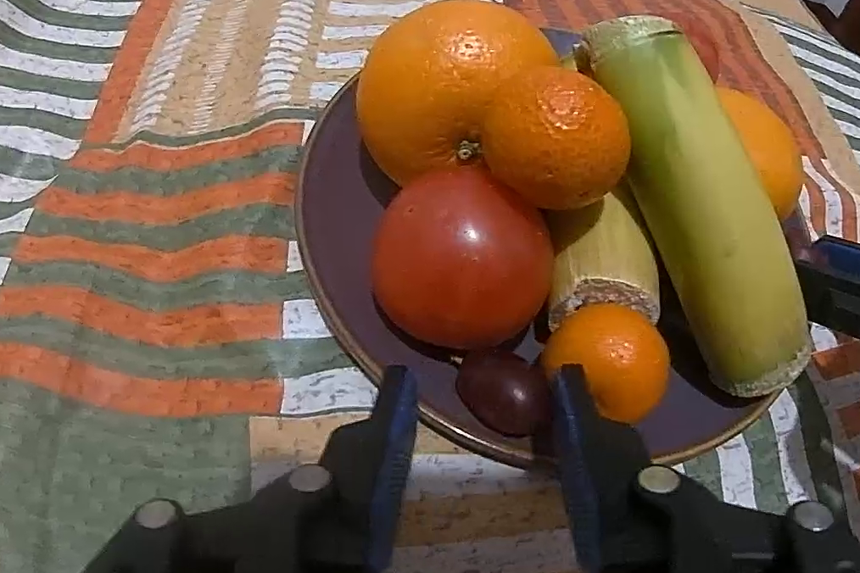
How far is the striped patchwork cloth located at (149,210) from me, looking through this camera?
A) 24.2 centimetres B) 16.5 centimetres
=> B
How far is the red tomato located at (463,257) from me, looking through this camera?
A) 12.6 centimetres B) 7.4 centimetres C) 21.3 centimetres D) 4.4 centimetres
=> A
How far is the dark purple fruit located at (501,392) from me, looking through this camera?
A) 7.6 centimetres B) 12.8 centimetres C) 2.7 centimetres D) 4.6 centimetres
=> B
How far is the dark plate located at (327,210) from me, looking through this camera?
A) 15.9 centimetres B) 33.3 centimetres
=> A
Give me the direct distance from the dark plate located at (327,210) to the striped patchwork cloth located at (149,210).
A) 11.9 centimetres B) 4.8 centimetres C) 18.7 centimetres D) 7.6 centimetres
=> D
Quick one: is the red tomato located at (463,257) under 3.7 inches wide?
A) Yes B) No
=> A
